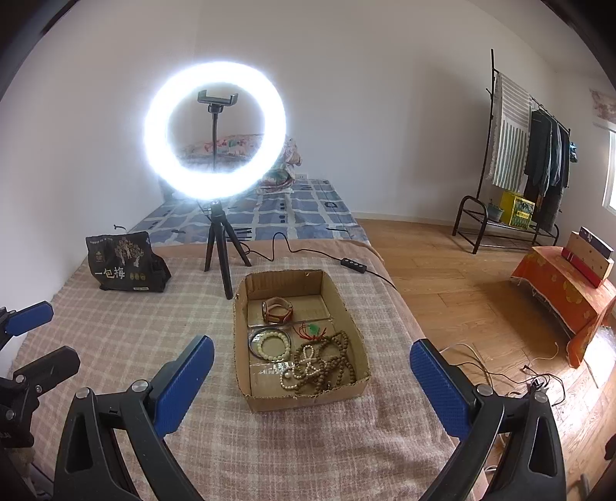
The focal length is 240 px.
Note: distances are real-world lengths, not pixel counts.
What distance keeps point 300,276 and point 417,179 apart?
5.535ft

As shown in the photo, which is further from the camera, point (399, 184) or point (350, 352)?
point (399, 184)

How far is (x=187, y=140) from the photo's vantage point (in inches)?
51.99

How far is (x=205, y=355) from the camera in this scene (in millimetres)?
98

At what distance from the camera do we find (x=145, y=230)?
0.82 meters

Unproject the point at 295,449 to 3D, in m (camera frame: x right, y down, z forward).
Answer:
(-0.017, 0.228, 0.234)

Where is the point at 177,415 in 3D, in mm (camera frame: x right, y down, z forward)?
(-49, 55, 66)

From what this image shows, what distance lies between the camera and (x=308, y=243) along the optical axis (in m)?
0.71

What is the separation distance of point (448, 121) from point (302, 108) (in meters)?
1.18

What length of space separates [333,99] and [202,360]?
177.4 centimetres

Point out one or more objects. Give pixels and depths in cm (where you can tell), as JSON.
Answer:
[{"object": "black printed bag", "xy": [123, 264], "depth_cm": 44.1}, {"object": "checked blanket", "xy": [116, 339], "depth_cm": 33.8}, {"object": "lit ring lamp", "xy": [216, 129]}, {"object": "watch", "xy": [277, 310], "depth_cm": 44.7}, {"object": "cream bead bracelet", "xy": [274, 345]}, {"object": "cardboard box", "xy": [304, 399], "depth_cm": 25.7}]

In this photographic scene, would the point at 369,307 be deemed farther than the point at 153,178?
No

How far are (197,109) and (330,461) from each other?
1.89 m

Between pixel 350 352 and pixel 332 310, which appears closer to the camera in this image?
pixel 350 352

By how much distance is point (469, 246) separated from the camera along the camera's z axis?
1.58 meters

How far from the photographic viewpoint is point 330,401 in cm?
28.6

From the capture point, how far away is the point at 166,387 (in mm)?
66

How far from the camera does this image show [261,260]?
61.7 cm
